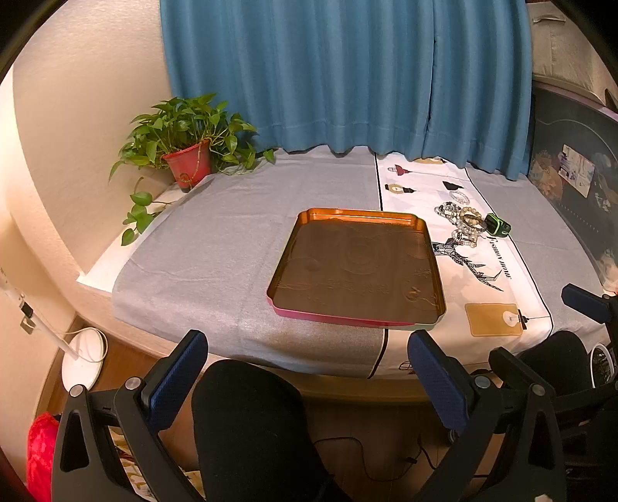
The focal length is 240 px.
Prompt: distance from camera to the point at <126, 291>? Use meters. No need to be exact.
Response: 0.37m.

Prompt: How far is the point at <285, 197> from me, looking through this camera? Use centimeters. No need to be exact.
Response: 56cm.

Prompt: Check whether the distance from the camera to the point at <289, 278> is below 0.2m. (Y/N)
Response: N.

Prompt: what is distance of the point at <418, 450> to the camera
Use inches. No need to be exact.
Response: 20in.

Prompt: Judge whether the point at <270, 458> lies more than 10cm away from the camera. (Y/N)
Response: Y.

